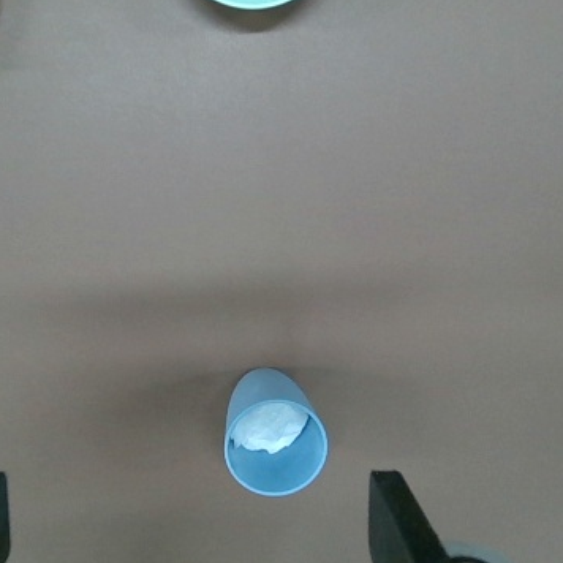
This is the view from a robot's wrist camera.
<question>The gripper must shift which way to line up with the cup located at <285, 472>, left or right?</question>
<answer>right</answer>
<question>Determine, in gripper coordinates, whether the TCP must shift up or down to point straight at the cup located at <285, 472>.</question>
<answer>down</answer>
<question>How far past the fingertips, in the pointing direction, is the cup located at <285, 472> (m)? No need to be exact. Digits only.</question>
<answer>0.33</answer>
